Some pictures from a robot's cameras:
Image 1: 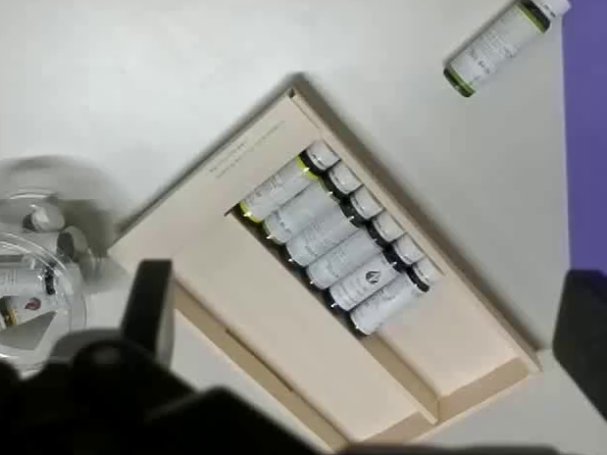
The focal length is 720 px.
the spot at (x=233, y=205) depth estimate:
0.496 meters
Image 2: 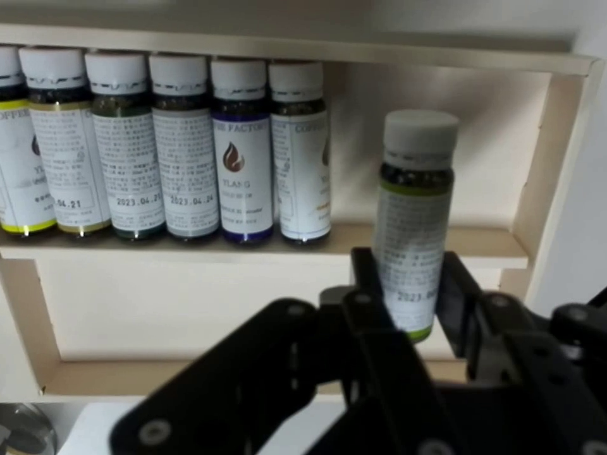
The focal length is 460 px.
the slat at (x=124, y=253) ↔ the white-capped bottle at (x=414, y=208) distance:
0.134 meters
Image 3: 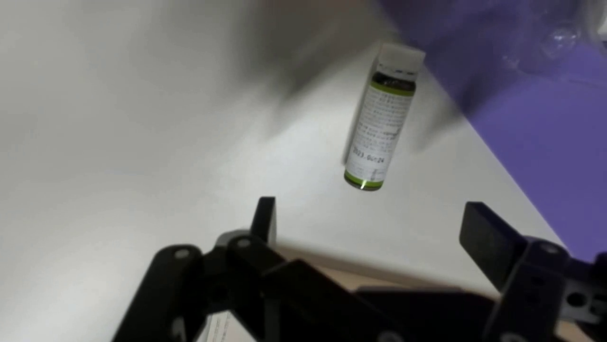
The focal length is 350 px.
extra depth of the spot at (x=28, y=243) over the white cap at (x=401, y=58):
0.075 meters
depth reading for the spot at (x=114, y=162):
0.218 meters
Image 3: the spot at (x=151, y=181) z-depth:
0.224 meters
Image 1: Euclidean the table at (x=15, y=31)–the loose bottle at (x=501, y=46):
0.314 meters
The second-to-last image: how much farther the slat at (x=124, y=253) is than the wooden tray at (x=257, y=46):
0.038 meters
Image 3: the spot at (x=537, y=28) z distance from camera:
0.184 meters
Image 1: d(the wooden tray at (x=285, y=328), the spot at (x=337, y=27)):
0.240 meters
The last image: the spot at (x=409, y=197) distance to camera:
0.231 meters
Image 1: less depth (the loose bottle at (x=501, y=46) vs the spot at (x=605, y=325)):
The spot at (x=605, y=325)
